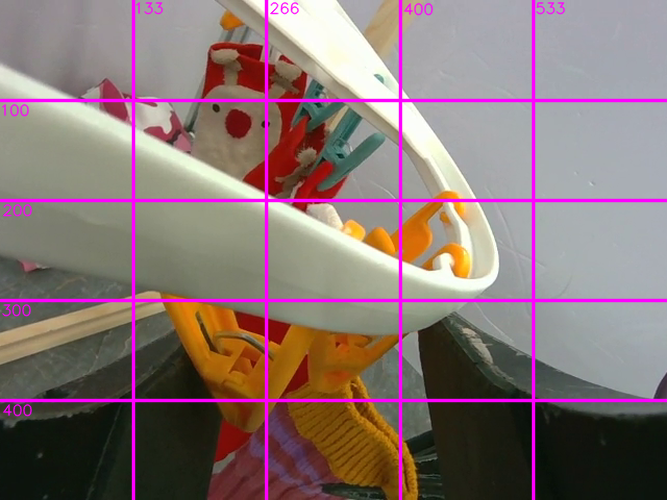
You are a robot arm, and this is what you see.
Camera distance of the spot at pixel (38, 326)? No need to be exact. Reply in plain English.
From where the picture was taken, the spot at pixel (38, 326) is about 42 centimetres away.

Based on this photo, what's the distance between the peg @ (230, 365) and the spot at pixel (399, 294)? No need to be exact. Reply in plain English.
Taking depth into account, the peg @ (230, 365) and the spot at pixel (399, 294) are 4 centimetres apart.

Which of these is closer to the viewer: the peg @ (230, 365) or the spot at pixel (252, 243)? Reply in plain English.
In this photo, of the peg @ (230, 365) and the spot at pixel (252, 243), the one closer to the camera is the spot at pixel (252, 243).

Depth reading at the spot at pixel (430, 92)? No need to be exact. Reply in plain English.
As far as I can tell, the spot at pixel (430, 92) is 60 centimetres from the camera.

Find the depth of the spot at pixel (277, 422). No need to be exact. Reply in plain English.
The distance from the camera to the spot at pixel (277, 422) is 23 centimetres.

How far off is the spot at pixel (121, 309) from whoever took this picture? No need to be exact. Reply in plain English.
The distance from the camera to the spot at pixel (121, 309) is 48 centimetres.

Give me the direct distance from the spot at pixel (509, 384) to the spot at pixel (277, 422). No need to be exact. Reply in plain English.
The spot at pixel (509, 384) and the spot at pixel (277, 422) sit about 17 centimetres from each other.

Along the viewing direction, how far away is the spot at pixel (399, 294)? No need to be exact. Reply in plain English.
Seen from the camera, the spot at pixel (399, 294) lies at a depth of 8 centimetres.

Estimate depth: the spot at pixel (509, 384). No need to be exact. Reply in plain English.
The distance from the camera to the spot at pixel (509, 384) comes out to 8 centimetres.

